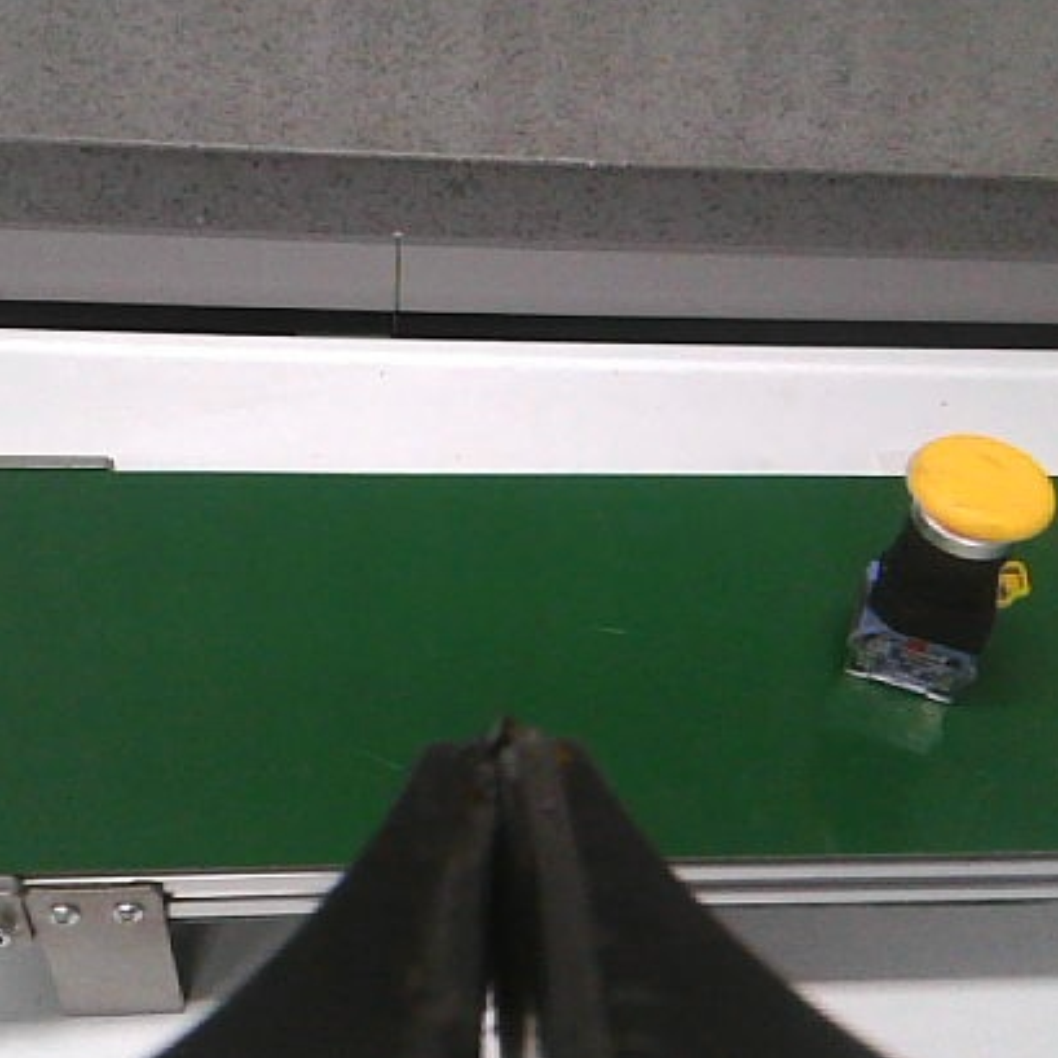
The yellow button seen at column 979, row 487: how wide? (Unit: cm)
Approximately 4 centimeters.

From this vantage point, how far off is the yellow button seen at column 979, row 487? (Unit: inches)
Approximately 14 inches.

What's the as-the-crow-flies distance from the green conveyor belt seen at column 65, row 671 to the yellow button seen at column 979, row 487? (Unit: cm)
Approximately 26 centimeters.

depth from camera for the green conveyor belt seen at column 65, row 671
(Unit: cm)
Approximately 36 centimeters.

